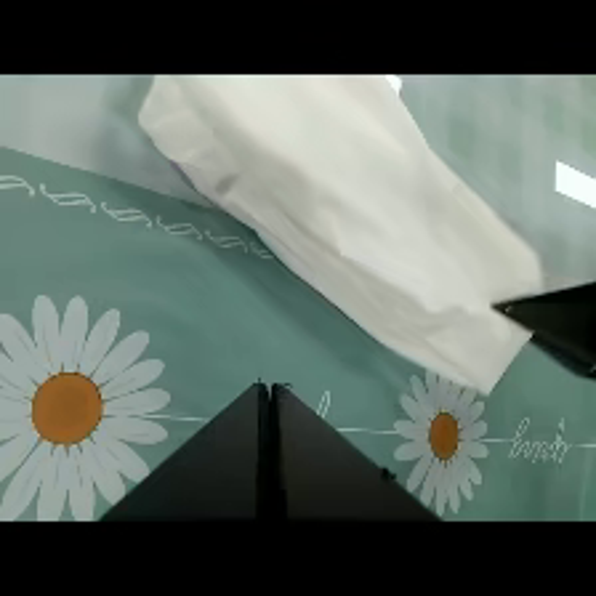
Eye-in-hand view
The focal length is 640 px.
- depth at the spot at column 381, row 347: 48 centimetres
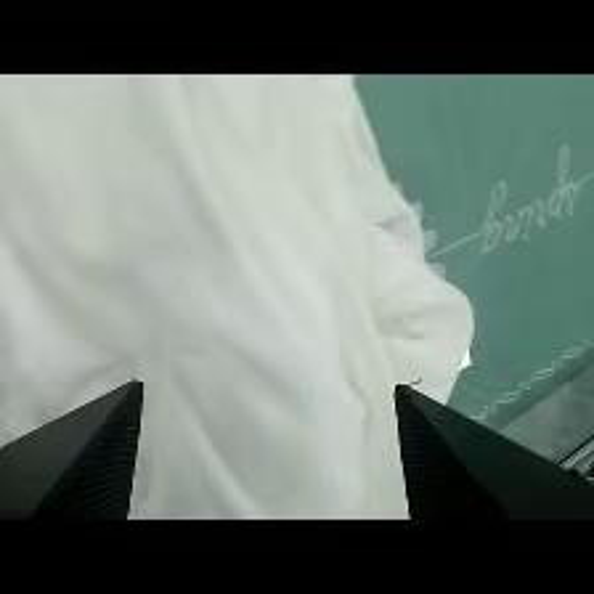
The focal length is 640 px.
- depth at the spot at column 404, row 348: 37 centimetres
